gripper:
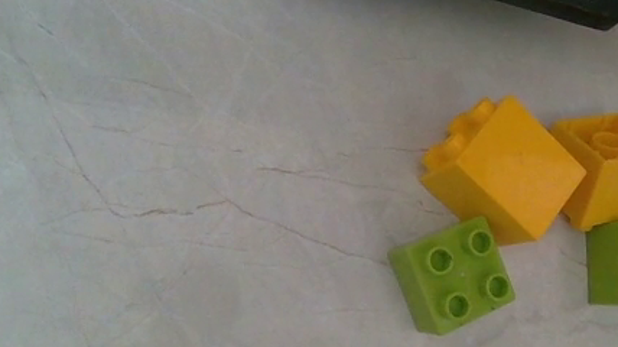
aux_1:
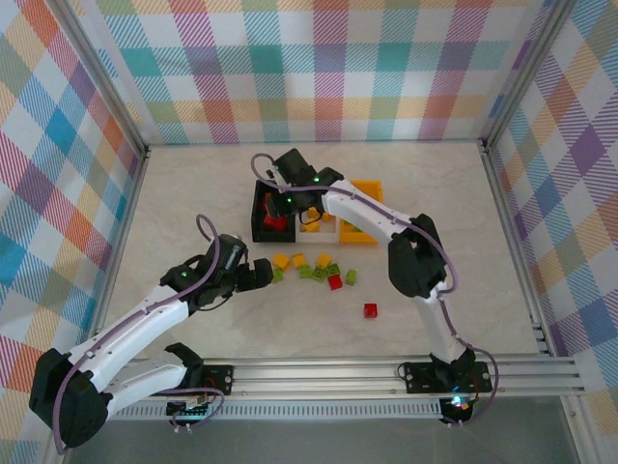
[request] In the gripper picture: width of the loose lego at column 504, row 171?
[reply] 5 centimeters
